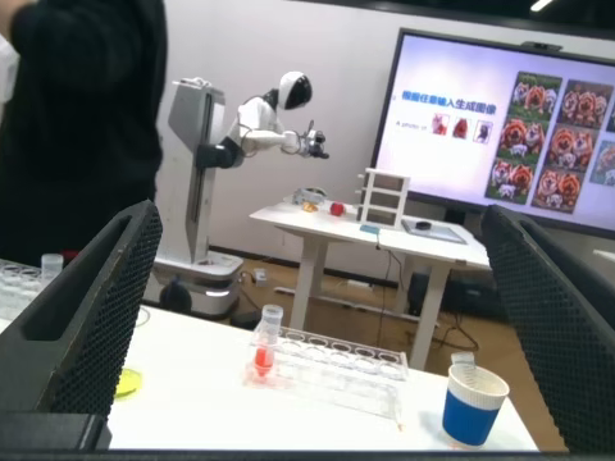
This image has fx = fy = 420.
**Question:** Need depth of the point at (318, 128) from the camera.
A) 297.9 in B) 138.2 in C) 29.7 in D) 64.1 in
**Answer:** B

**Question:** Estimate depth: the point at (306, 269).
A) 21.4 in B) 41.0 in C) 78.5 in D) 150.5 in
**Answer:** C

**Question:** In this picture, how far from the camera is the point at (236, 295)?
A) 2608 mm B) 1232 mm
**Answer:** A

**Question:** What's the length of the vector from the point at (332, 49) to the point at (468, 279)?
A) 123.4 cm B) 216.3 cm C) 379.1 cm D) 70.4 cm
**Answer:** B

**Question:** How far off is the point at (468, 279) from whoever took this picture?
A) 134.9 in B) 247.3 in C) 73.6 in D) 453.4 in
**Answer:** A

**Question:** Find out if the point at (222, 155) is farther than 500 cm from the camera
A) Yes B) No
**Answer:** B

